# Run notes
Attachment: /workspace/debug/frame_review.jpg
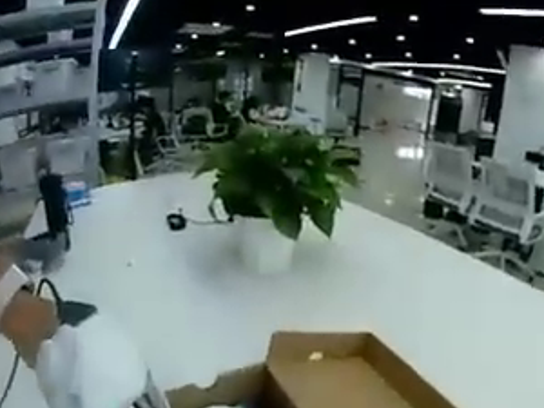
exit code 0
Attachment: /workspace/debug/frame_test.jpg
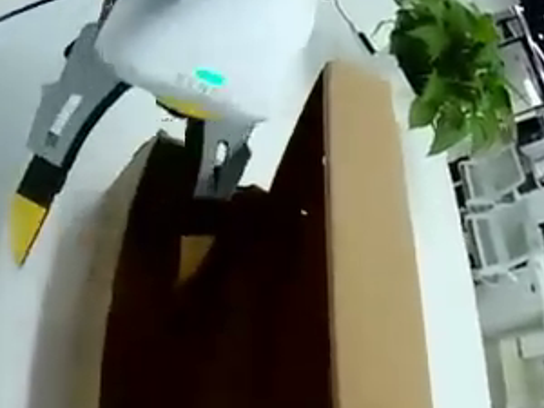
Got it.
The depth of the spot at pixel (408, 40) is 0.59 metres.
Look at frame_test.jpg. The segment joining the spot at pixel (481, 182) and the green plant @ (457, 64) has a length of 2.75 metres.
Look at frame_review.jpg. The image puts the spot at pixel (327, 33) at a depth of 6.29 metres.
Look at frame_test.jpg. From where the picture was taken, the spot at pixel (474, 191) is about 2.92 metres away.
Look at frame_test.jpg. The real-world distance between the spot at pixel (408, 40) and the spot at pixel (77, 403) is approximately 0.67 metres.
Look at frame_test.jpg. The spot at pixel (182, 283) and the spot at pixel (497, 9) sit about 6.96 metres from each other.
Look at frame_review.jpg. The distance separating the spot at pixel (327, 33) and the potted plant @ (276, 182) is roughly 6.33 metres.
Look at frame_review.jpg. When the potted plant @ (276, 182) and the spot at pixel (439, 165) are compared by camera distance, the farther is the spot at pixel (439, 165).
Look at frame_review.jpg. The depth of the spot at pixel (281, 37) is 6.38 metres.
